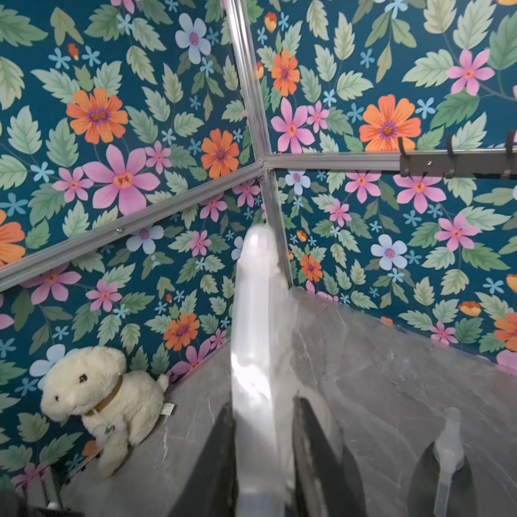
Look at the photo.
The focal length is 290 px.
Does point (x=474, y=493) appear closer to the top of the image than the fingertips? No.
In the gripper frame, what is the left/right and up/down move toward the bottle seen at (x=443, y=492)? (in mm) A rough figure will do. Shift 196 mm right and 265 mm down.
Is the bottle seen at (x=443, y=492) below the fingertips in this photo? Yes.
